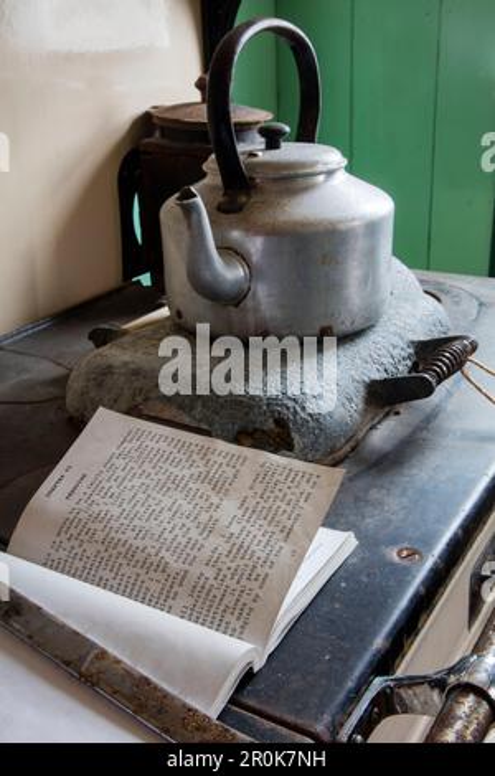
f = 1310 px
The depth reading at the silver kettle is 105.8 centimetres.
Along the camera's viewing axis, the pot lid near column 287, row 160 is 108.6 centimetres out.
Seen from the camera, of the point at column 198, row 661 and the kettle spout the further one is the kettle spout.
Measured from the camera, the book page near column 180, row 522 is 93.9 centimetres away.
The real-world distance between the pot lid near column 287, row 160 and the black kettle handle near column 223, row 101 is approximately 7.3 centimetres.
